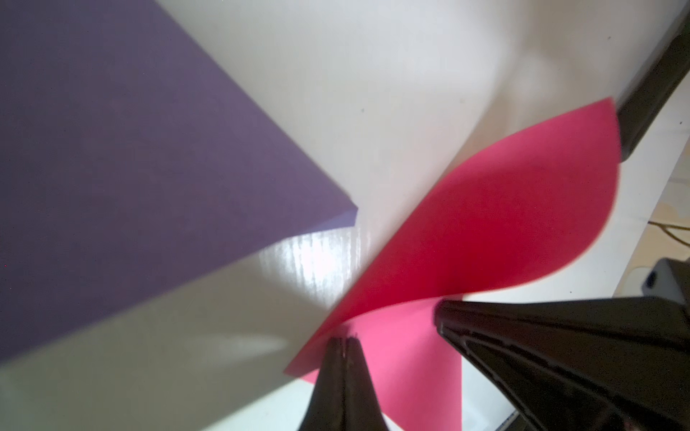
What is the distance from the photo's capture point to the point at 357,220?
84 mm

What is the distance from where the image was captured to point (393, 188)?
0.282ft

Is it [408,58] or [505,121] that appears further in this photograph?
[505,121]

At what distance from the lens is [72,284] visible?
51 millimetres

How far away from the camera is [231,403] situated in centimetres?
8.2

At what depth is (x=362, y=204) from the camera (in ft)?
0.270

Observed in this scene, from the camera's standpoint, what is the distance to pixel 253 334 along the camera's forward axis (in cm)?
7.8

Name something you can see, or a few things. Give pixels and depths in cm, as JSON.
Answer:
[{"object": "purple sheet", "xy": [130, 148], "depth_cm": 4.9}]

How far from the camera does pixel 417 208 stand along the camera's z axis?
0.095m

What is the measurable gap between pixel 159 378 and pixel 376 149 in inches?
3.48

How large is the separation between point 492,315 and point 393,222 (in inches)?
2.68

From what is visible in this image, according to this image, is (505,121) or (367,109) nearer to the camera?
(367,109)

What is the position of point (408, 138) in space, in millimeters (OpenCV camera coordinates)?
(21, -24, 80)

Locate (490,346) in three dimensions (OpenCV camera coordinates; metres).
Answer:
(0.069, 0.058, 0.113)

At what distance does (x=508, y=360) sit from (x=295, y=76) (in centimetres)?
14.7

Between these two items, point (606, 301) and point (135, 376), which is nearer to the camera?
point (135, 376)

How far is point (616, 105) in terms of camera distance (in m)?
0.160

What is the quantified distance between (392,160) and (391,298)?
0.177ft
